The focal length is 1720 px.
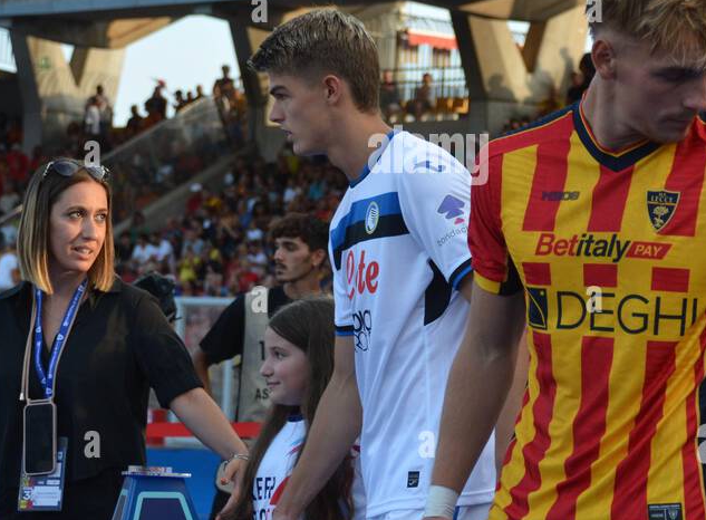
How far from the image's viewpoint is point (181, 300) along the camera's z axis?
13.0 meters

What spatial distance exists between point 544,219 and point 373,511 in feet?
4.27

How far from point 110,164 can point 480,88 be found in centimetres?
624

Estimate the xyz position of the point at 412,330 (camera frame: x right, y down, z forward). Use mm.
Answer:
(154, 184, 4474)

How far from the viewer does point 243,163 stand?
1158 inches

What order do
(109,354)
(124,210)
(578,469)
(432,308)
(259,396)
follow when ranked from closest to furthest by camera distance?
(578,469)
(432,308)
(109,354)
(259,396)
(124,210)

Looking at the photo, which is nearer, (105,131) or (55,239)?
(55,239)

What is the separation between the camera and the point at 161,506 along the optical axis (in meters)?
5.16

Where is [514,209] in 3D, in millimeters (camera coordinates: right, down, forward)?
(333, -104, 3538)

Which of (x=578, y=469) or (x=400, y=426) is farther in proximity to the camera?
(x=400, y=426)

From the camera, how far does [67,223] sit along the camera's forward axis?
5.36 metres

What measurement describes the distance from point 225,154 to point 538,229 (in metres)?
27.0

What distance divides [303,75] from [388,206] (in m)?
0.45

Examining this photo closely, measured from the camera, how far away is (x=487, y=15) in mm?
28102

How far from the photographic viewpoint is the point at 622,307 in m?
3.36

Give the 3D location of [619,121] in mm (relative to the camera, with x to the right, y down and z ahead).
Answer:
(535, -278, 3432)

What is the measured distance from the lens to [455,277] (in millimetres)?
4297

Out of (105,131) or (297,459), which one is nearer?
(297,459)

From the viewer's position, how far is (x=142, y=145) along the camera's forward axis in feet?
95.8

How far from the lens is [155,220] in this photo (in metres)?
28.7

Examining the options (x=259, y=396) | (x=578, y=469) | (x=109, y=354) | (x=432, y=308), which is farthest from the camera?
(x=259, y=396)

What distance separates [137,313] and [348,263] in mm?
1132

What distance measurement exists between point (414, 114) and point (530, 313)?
1009 inches
